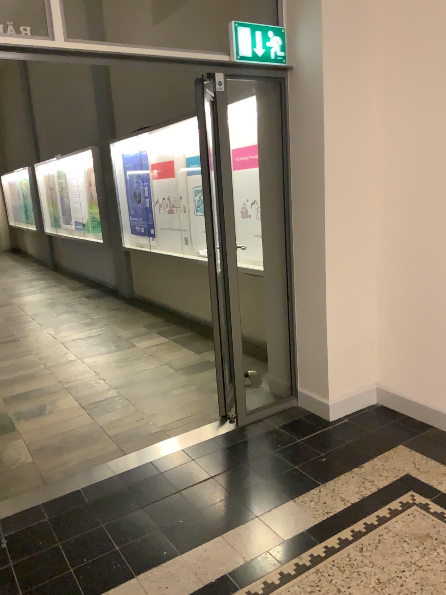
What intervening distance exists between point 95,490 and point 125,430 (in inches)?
25.3

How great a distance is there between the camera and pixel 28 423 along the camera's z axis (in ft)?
11.0

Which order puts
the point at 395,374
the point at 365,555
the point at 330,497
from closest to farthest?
the point at 365,555 < the point at 330,497 < the point at 395,374

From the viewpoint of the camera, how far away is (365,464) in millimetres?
2594

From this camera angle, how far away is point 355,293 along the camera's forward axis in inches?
124

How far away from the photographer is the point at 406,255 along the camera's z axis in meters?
2.95

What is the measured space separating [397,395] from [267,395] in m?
0.88

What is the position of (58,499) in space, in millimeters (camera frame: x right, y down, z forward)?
(-831, 1058, 2473)

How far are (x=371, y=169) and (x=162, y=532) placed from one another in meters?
2.36

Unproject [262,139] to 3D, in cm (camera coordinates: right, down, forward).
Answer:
(27, -100, 324)

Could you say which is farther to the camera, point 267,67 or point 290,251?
point 290,251

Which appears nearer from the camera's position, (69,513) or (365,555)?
(365,555)

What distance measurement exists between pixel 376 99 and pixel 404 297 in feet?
3.96

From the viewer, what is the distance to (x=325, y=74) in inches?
108

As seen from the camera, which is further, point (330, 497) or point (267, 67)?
point (267, 67)

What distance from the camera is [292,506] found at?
7.54 ft

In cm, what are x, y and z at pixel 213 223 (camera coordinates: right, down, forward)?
(-5, -40, 290)

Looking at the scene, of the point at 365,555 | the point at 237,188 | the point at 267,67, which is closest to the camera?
the point at 365,555

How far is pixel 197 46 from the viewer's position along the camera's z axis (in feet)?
15.5

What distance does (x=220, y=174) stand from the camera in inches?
113

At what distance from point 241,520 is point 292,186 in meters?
1.93

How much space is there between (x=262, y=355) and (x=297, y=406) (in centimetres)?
95

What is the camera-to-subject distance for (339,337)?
3094mm
